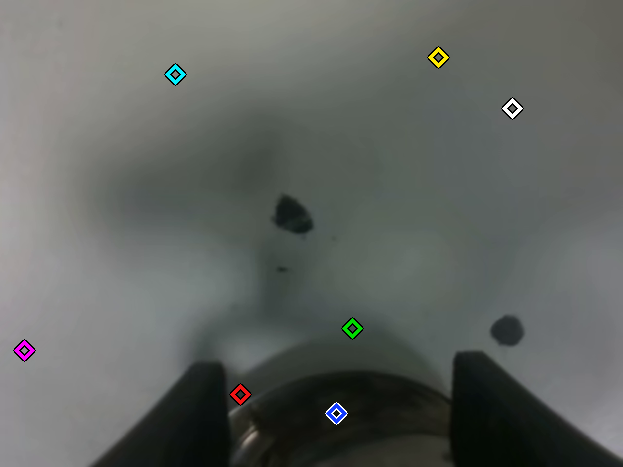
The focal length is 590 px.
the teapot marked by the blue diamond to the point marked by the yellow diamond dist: 9.4 cm
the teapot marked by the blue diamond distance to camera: 16.0 cm
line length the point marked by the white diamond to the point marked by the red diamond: 10.1 cm
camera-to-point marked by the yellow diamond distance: 13.8 cm
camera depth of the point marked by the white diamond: 14.6 cm
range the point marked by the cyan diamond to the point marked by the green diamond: 7.8 cm
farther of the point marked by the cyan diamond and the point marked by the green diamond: the point marked by the green diamond
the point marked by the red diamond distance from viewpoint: 16.0 cm
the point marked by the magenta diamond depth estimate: 14.3 cm
